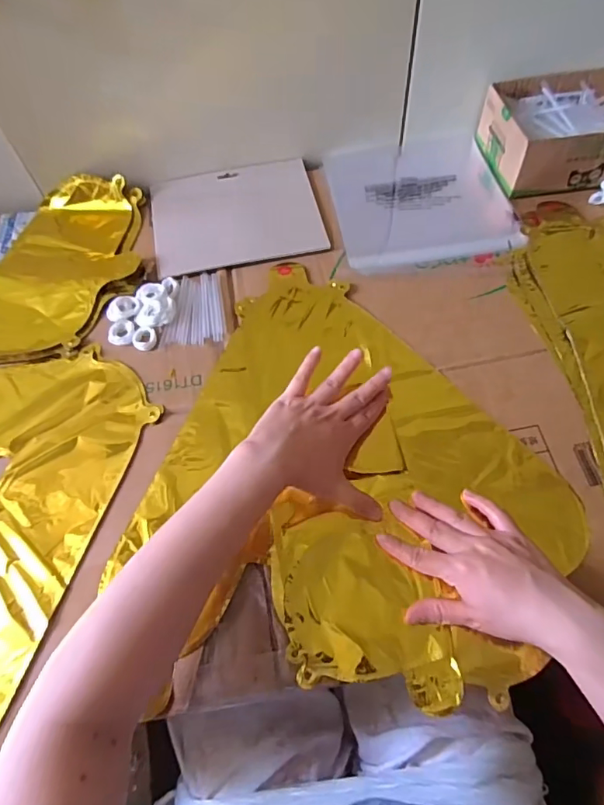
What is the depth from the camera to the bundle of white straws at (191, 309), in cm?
51.7
